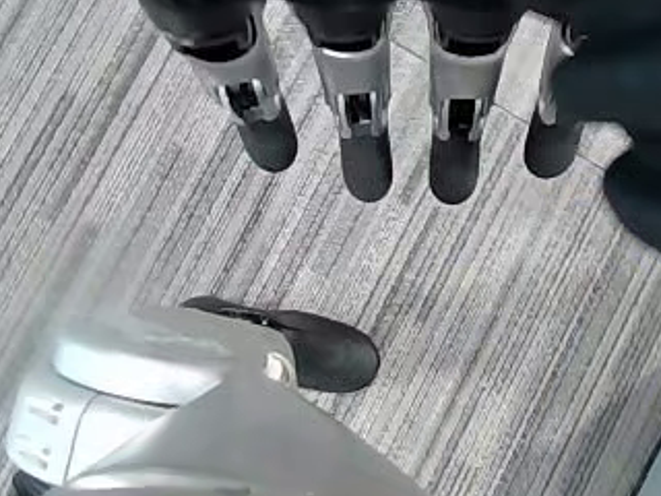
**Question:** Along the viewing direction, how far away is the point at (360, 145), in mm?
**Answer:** around 188 mm

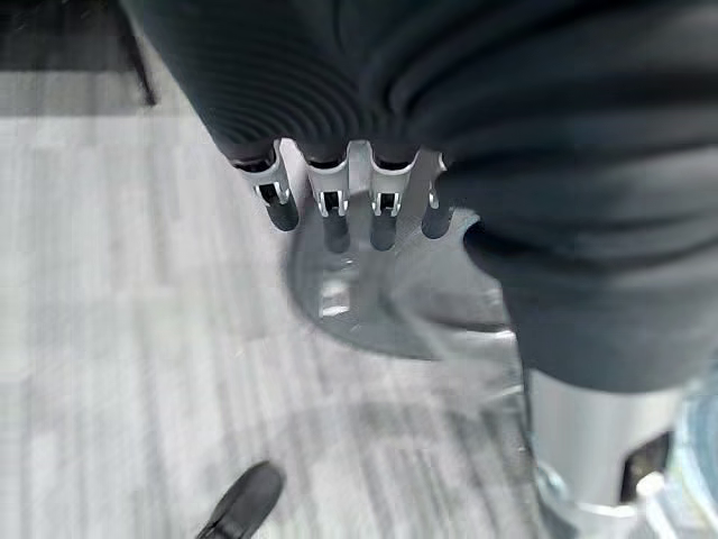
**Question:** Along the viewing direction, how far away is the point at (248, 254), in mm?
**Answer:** around 654 mm

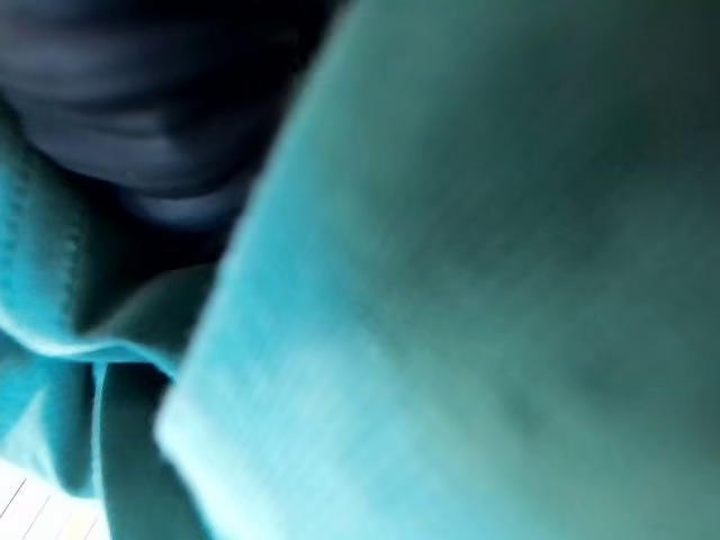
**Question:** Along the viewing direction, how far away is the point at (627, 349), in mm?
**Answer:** around 69 mm

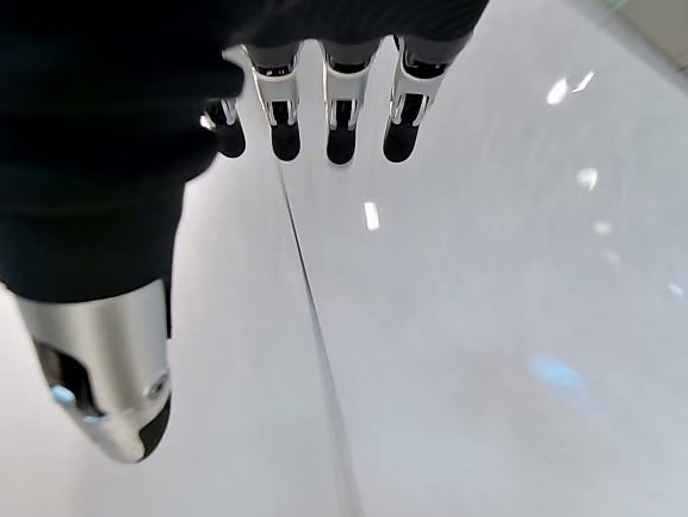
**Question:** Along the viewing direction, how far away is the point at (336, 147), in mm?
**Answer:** around 203 mm

